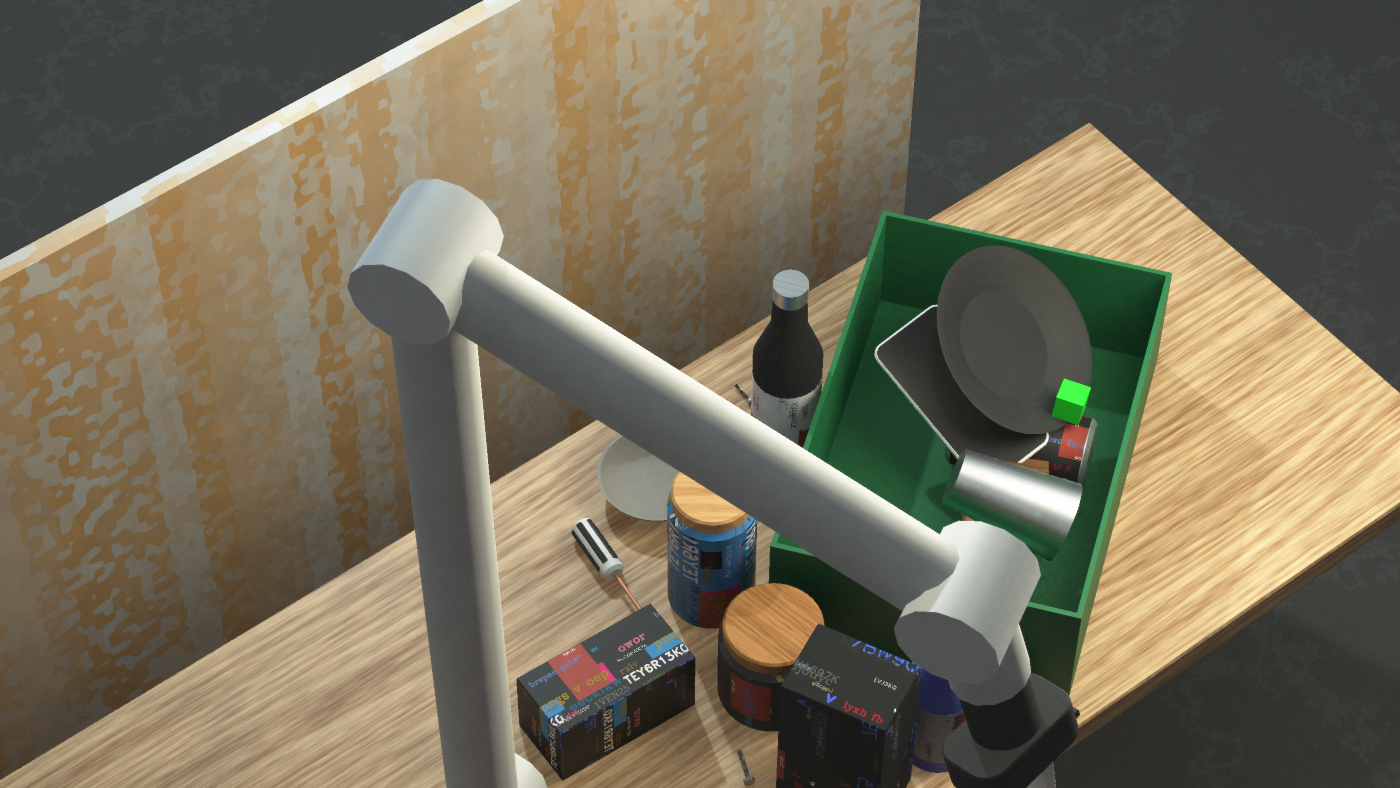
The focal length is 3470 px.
Relative to the camera, the jar near <762, 650> sits at a depth of 2.80 metres.
The direct distance between the jar near <762, 650> and the block near <1071, 401> works out to 0.37 metres.
From where the picture was taken, pixel <909, 472> is about 3.03 metres away.
The estimated distance from the box near <847, 716> to the plate near <1011, 337> is 0.45 metres.
The 3D distance between pixel <372, 641> and pixel <829, 414> comes to 0.44 metres.
